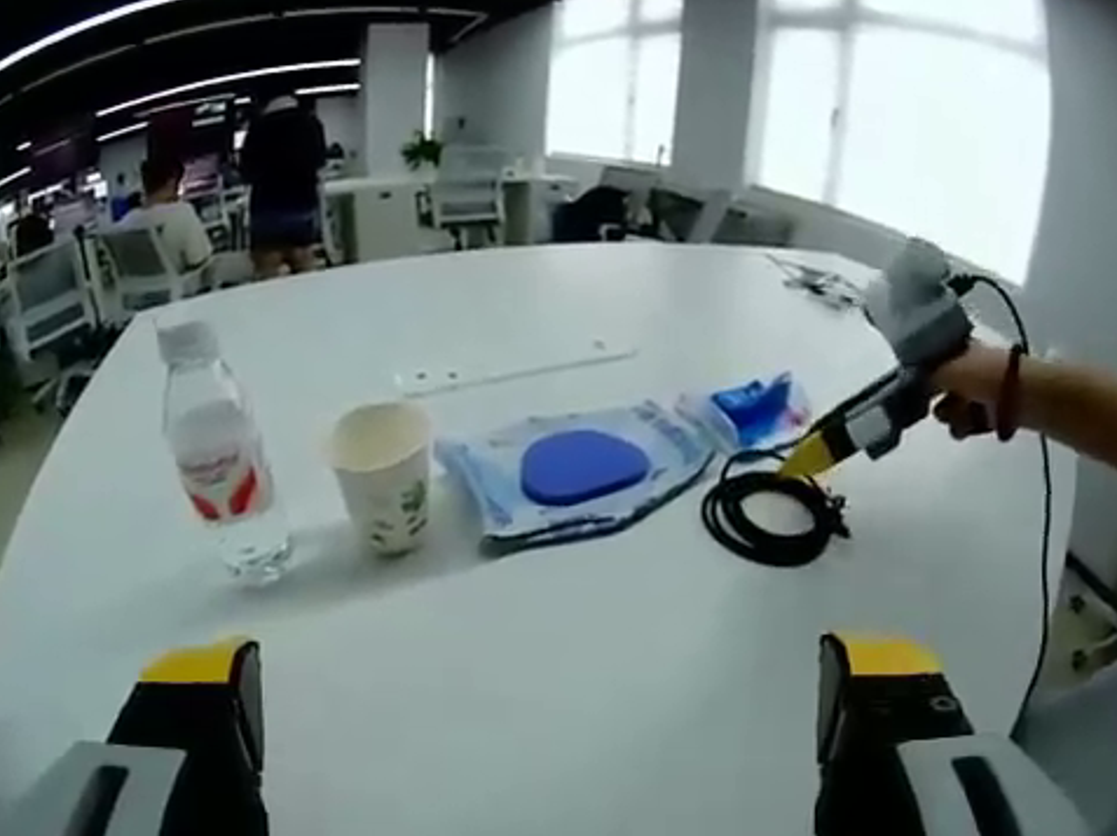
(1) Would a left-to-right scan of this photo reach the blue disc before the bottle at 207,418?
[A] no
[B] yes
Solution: [A] no
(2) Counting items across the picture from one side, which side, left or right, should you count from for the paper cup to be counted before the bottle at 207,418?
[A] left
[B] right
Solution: [B] right
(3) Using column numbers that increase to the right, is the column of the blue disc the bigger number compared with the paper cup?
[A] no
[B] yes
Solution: [B] yes
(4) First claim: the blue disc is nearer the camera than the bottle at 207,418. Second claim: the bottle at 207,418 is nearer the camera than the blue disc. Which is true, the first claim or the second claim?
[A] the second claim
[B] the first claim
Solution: [A] the second claim
